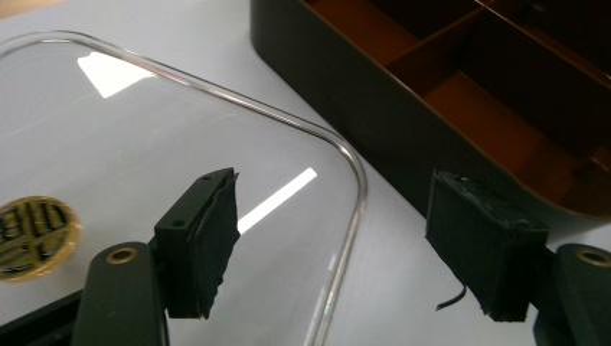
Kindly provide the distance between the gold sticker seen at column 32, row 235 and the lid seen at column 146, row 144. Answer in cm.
7.7

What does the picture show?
A black two-fingered gripper is above a clear lid with a round gold-and-black piece on it, next to a dark box with reddish-brown compartments on a pale surface.

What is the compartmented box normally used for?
Holding and sorting small items or food

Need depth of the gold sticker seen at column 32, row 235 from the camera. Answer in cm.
11.9

